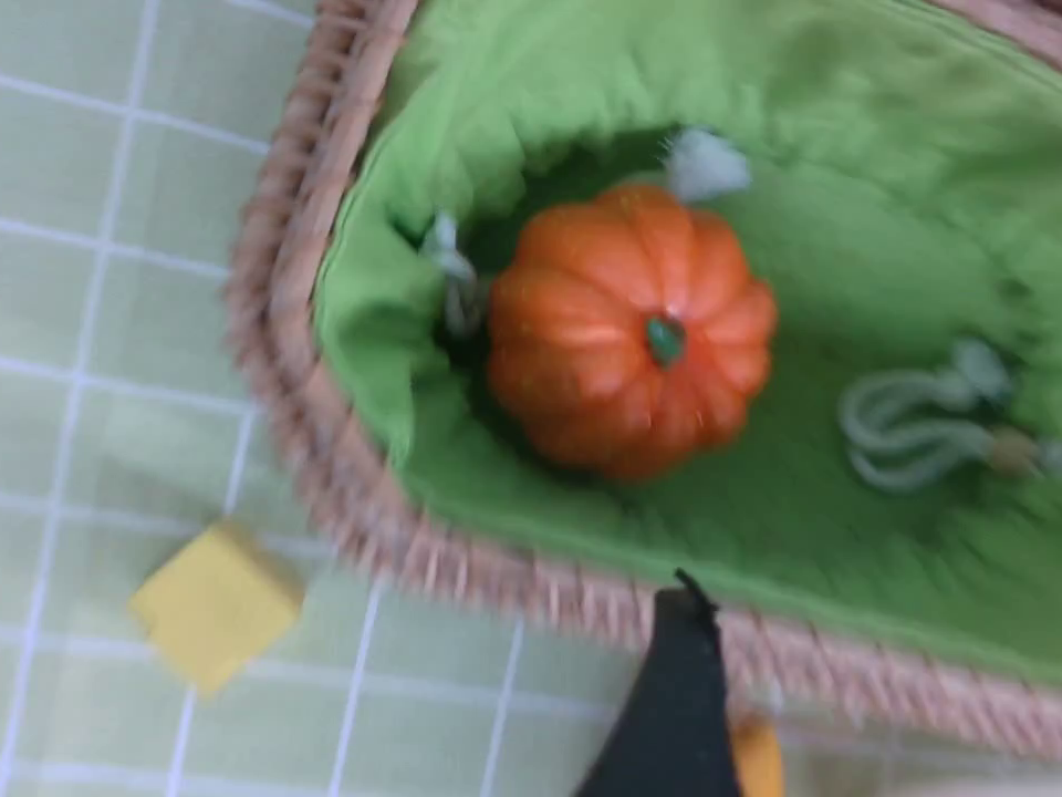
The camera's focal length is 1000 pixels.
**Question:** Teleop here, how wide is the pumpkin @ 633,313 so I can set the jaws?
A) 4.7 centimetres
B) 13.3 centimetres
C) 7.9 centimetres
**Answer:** C

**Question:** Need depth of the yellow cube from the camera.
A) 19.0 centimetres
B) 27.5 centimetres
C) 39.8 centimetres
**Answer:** B

